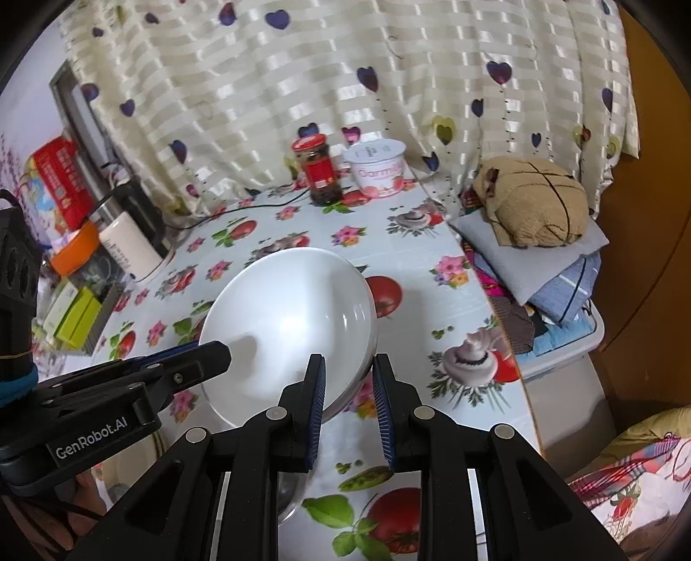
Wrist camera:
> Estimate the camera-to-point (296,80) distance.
Approximately 39.6 cm.
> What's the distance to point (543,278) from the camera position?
Approximately 45.9 cm.
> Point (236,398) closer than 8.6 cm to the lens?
No.
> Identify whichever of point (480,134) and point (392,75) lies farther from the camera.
Point (480,134).
